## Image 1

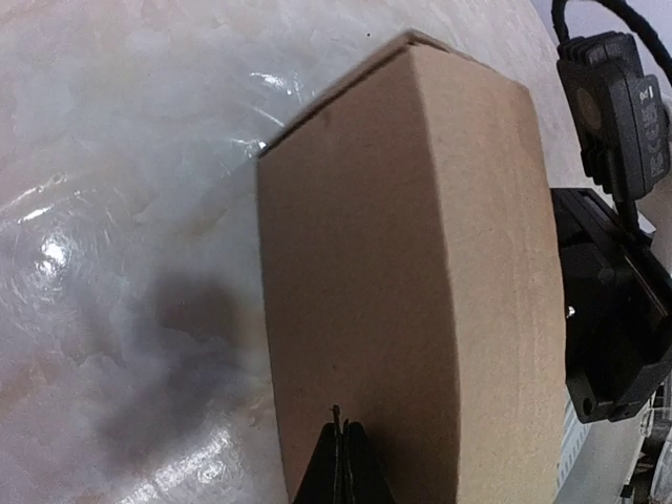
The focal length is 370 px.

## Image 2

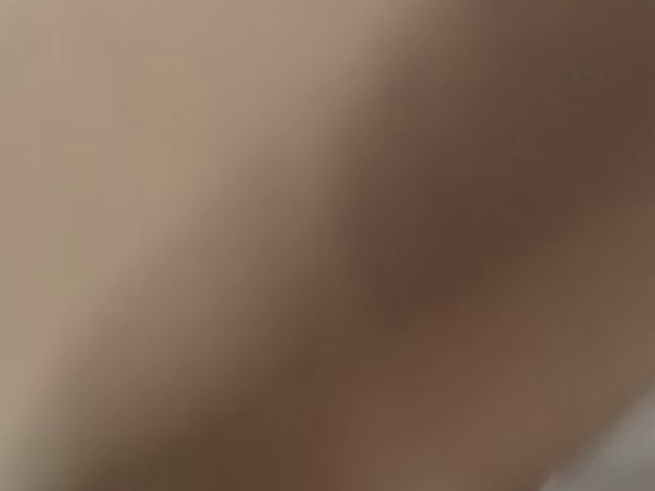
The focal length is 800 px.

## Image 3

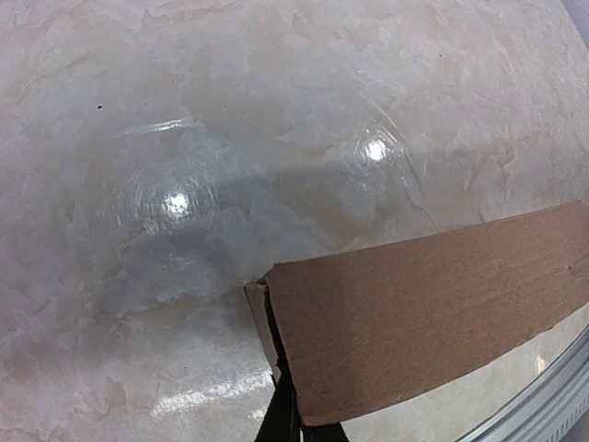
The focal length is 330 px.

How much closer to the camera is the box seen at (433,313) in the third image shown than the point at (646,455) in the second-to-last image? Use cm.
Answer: 2.1 cm
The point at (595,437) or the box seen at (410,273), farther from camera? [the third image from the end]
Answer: the point at (595,437)
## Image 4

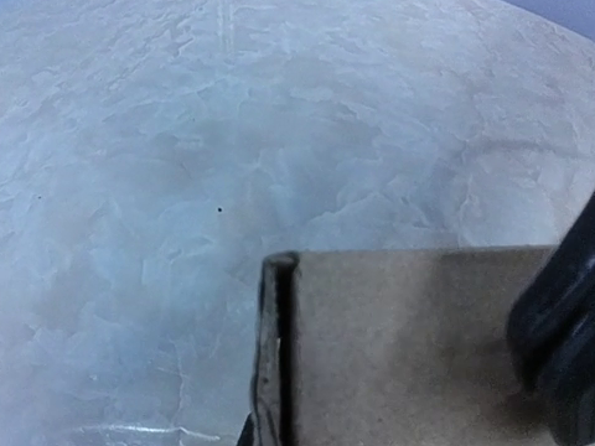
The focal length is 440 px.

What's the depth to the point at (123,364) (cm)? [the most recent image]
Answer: 14.0 cm
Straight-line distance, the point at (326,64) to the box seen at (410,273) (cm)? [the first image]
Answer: 13.9 cm
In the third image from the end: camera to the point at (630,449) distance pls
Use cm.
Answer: 10.4 cm
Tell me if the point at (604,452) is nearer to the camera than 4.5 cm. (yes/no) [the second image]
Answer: no
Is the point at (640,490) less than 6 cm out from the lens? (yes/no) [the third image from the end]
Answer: no
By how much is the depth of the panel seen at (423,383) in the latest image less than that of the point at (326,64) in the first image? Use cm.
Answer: 10.6 cm
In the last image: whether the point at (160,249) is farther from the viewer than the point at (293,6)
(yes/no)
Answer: no
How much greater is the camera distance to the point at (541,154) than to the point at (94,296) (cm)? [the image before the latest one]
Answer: 9.4 cm
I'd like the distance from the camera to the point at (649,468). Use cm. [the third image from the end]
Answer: 10.2 cm
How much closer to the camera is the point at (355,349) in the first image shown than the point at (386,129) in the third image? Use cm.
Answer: 11.4 cm
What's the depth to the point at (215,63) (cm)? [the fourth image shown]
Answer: 26.8 cm
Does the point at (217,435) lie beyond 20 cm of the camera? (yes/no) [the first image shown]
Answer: no
